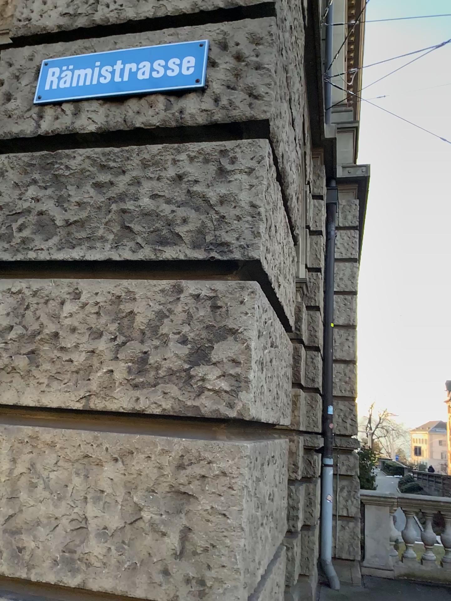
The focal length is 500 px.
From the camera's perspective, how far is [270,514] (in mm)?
1922

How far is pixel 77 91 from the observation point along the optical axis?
1924 mm

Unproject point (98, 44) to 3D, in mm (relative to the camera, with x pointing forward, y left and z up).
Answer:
(2018, 510, 1010)

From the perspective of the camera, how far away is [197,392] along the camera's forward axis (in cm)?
153

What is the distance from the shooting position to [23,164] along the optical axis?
6.38ft

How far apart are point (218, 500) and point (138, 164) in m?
1.17

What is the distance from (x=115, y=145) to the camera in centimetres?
189

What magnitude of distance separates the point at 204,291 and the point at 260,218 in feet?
1.05

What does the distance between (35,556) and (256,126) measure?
61.6 inches

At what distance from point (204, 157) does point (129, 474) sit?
42.4 inches

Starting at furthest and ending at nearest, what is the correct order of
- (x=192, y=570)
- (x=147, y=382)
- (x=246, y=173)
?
(x=246, y=173) → (x=147, y=382) → (x=192, y=570)

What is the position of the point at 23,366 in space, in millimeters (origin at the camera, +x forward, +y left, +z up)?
(1702, 686, -246)

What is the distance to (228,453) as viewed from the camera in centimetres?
145

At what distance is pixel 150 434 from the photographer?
5.04 feet

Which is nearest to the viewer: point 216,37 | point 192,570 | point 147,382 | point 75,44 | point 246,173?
point 192,570

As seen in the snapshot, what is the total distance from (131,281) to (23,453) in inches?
25.8

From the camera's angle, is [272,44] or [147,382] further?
[272,44]

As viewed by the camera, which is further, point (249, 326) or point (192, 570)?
point (249, 326)

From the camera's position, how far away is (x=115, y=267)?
181 cm

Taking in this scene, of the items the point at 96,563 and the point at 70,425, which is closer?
the point at 96,563

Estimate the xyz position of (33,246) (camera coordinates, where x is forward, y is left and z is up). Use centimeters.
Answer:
(183, 70, 17)

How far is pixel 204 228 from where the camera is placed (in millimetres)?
1687

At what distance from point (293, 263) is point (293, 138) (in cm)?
43
